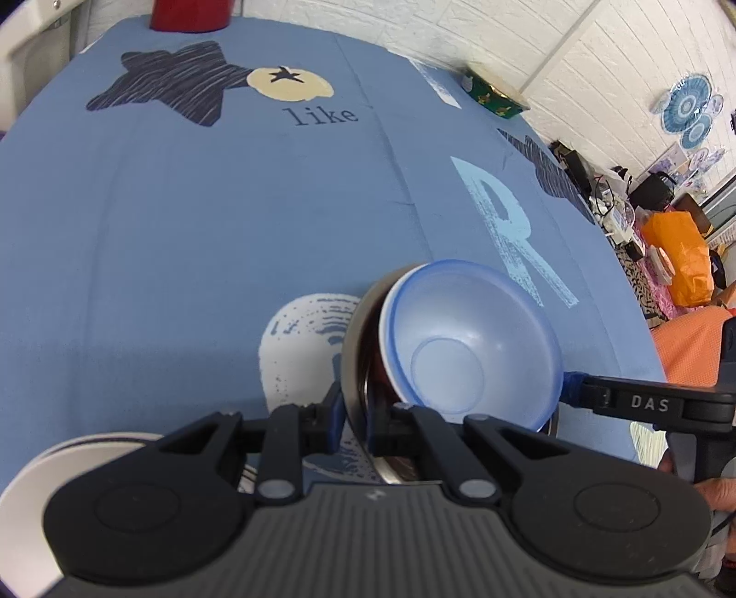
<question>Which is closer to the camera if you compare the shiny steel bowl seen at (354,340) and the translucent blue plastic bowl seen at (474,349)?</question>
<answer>shiny steel bowl</answer>
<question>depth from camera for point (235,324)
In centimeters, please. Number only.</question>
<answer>18.3</answer>
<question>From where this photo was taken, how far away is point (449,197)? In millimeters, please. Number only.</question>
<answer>336</answer>
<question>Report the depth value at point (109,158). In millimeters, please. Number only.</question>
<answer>187</answer>
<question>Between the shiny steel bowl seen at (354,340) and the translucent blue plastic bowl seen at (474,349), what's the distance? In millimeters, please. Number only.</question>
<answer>79</answer>
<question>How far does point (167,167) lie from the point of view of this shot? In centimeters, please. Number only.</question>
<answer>20.8</answer>
